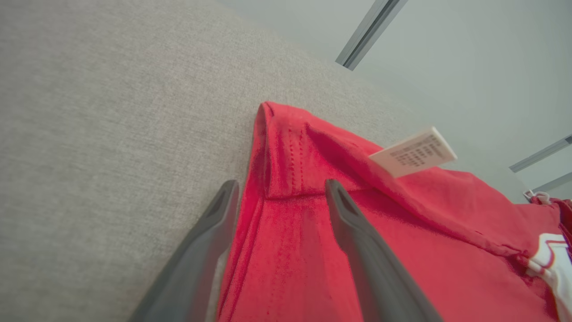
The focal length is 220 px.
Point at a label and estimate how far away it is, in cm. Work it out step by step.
Position in the image: (413, 151)
Opposite edges: (385, 170), (446, 141)
Apparent span = √((446 - 385)² + (170 - 141)²) = 68 px
Actual span ≈ 3.4 cm
Distance from the camera = focal length · actual span / apparent span = 220 · 3.4 / 68 = 11.0 cm
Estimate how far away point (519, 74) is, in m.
0.65
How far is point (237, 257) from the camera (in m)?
0.10
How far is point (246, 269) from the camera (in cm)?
9.3
